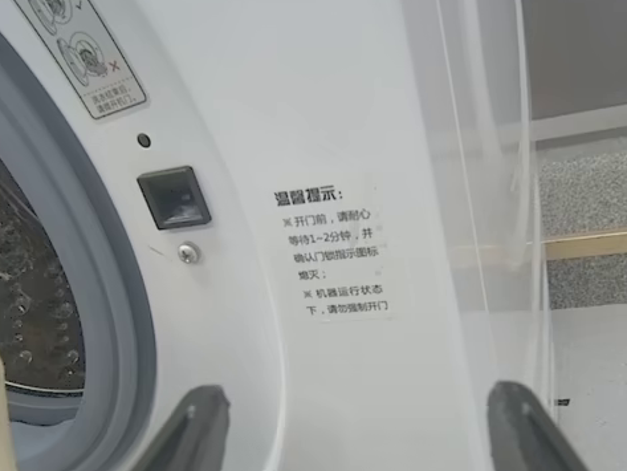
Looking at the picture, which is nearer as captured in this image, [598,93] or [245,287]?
[245,287]

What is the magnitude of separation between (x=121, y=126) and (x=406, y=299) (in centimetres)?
11.7

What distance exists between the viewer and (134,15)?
8.57 inches

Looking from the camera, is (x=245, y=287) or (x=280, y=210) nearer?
(x=280, y=210)

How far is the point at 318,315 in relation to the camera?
23.2cm

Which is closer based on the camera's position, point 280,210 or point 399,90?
point 399,90

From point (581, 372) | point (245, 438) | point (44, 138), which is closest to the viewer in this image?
point (44, 138)

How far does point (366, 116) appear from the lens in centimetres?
19.4

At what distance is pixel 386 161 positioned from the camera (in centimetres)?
19.8

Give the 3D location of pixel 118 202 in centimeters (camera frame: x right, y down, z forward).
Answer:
(-7.4, -1.2, 25.9)

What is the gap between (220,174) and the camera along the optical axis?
23.7cm

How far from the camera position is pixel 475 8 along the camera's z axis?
0.921 ft

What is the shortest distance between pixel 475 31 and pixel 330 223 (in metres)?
0.119

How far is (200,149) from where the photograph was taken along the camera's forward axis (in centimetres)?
23.5

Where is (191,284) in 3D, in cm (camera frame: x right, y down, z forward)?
(-4.9, 2.0, 26.7)

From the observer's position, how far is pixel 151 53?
0.729ft

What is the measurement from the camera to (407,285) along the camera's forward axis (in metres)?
0.216

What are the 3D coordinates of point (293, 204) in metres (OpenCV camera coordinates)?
(-0.006, -0.009, 0.214)

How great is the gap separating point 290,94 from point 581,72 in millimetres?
1037

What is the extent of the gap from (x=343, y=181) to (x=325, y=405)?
0.096 metres

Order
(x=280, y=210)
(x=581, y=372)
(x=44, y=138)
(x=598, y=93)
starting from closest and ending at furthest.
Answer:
1. (x=280, y=210)
2. (x=44, y=138)
3. (x=581, y=372)
4. (x=598, y=93)

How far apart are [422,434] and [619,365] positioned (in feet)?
2.133

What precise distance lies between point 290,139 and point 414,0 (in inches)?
2.08
